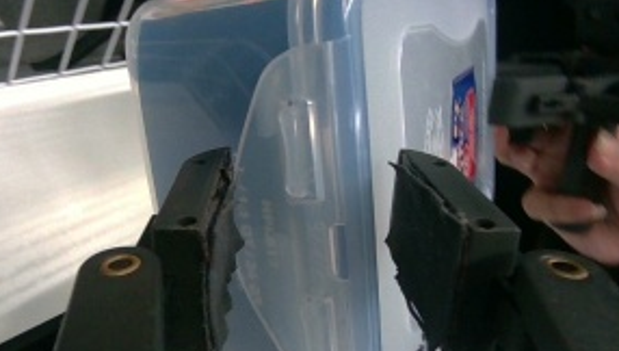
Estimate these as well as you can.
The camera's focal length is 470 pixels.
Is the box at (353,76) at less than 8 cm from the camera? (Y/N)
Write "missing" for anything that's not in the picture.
N
